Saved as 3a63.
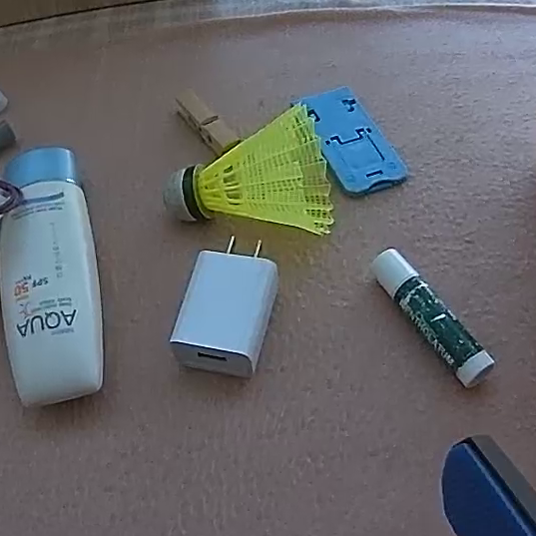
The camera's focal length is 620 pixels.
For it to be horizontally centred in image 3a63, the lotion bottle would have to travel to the right.
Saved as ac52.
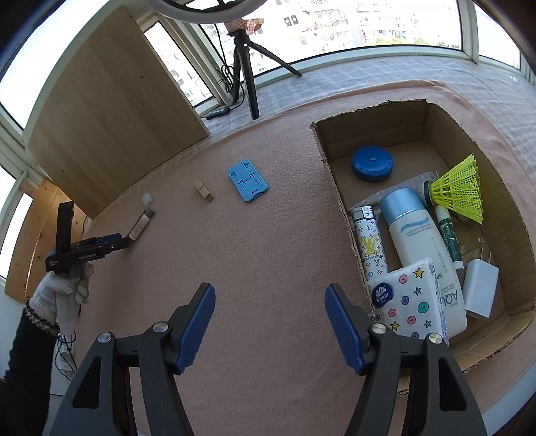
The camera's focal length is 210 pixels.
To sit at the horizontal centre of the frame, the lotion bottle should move left.
